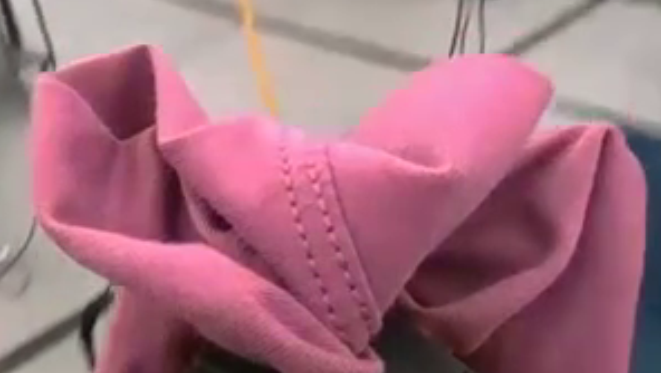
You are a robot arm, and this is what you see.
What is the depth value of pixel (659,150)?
Estimated at 51.1 cm.

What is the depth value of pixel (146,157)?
Estimated at 10.0 cm.

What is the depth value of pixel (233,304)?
Estimated at 7.9 cm.

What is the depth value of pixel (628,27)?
Estimated at 333.1 cm.

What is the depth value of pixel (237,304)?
Estimated at 7.9 cm.

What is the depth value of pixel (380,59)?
Estimated at 323.4 cm.

